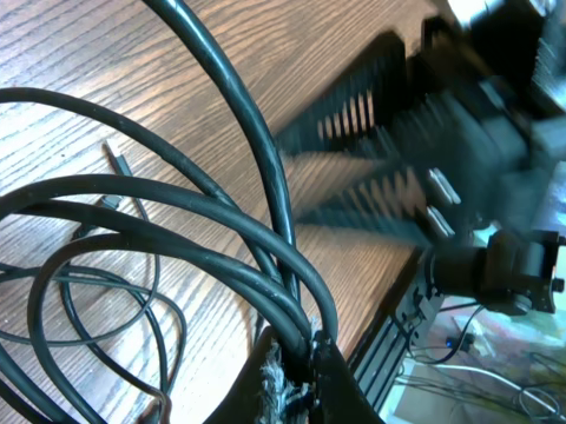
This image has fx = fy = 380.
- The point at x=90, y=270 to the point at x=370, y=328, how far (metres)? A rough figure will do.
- 0.31 metres
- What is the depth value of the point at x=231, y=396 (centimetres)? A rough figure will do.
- 6 centimetres
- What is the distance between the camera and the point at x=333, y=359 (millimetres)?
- 74 millimetres
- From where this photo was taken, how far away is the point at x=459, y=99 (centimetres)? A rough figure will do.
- 14 centimetres
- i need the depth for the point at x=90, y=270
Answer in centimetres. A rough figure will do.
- 28 centimetres
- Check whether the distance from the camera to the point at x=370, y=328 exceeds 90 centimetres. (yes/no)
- No
